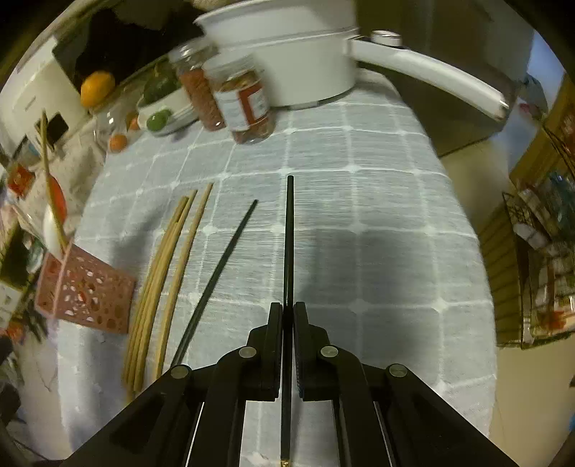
The photo places the spot at (444, 253) at a depth of 163 mm.
The distance from the camera to the spot at (133, 92) is 300 mm.
Ranking the spot at (173, 120) and the spot at (342, 180) by depth, the farther comes out as the spot at (173, 120).
distance from the spot at (398, 121) to the spot at (268, 110) is roughly 171 mm
Taking depth into account, the spot at (173, 120) and the spot at (183, 185) are 135 mm apart.
Looking through the camera, the spot at (268, 110) is about 229 mm away.
The spot at (183, 185) appears at a camera distance of 245 mm.
